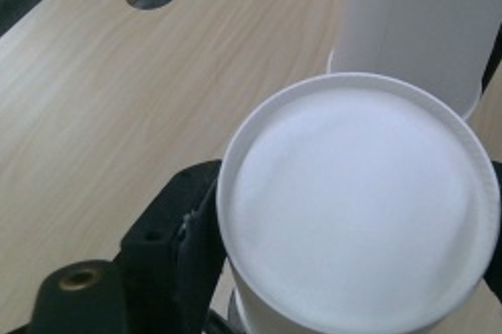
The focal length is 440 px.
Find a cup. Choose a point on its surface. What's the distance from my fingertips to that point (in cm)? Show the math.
Where the fingertips would meet: pixel (344, 192), depth: about 11.4 cm
Cup: pixel (357, 188), depth: about 8.4 cm
Forward = object depth - fingertip depth = 8.4 - 11.4 = -3.0 cm
Right of the fingertips: about 0.0 cm
Down from the fingertips: about -0.3 cm
Total distance = sqrt(forward^2 + right^2 + down^2) = sqrt((-3.0)^2 + 0.0^2 + (-0.3)^2) = 3.0 cm
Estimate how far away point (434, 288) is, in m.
0.077
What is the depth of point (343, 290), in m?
0.076
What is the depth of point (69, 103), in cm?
34.2
